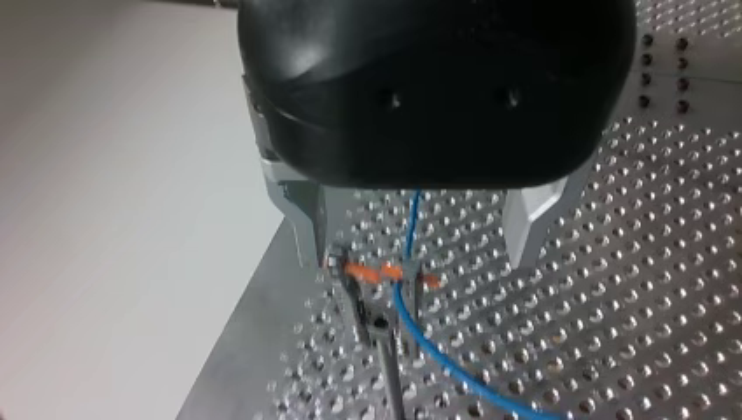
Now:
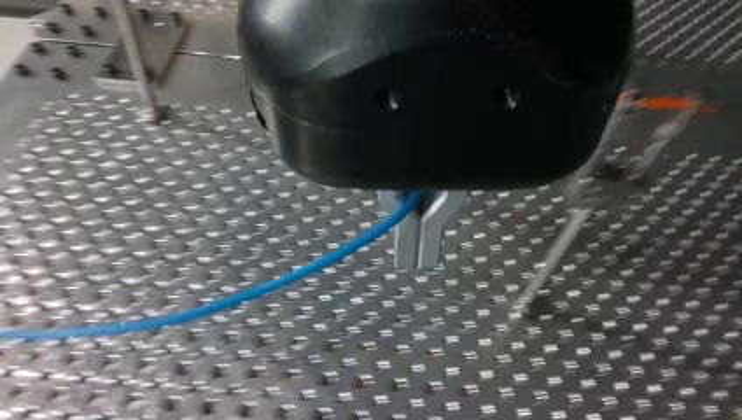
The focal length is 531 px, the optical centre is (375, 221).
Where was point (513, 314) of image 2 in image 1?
out of view
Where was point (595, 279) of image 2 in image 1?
out of view
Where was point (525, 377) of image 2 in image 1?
out of view
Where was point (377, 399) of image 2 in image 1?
out of view
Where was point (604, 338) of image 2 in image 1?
out of view
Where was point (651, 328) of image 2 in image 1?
out of view
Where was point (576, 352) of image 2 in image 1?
out of view
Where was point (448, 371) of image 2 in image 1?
out of view
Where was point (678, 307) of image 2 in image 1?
out of view
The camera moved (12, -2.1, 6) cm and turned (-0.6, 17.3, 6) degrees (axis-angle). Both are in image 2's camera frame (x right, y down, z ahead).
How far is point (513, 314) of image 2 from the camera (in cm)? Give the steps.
Same point in image 1: out of view, so can't triangulate
Estimated depth ~ 33.6 cm
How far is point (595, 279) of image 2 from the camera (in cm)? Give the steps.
Same point in image 1: out of view, so can't triangulate
Estimated depth ~ 35.6 cm
